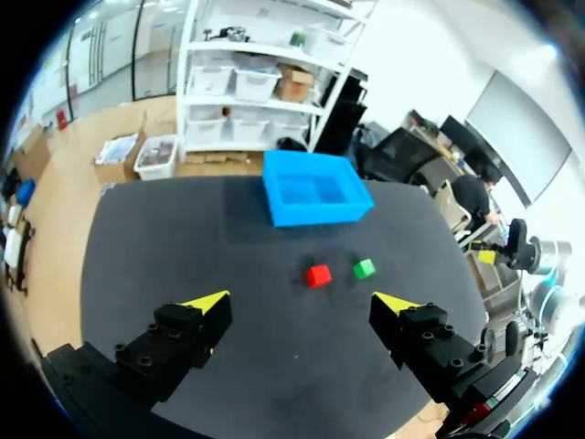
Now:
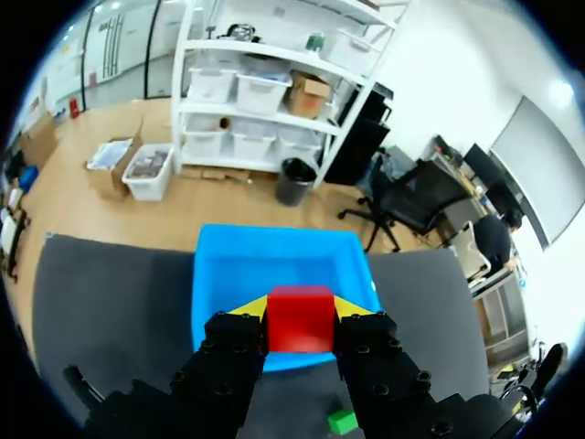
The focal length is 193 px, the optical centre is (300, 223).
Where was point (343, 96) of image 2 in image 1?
[323, 82]
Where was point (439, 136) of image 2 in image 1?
[414, 110]
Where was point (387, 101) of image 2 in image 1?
[362, 83]
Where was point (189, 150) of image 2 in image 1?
[193, 138]
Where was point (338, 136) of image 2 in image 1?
[322, 116]
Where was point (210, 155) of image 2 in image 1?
[212, 141]
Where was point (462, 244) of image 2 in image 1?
[441, 199]
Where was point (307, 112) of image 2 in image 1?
[295, 98]
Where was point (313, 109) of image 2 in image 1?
[300, 95]
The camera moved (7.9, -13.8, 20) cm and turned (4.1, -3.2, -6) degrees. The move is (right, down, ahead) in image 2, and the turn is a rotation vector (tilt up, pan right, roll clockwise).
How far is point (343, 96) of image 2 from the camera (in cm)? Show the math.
In image 1: (323, 82)
Lens distortion: too large to triangulate
Depth ≈ 130.8 cm
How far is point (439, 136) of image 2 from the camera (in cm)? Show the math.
In image 1: (414, 110)
Lens distortion: too large to triangulate
Depth ≈ 164.7 cm
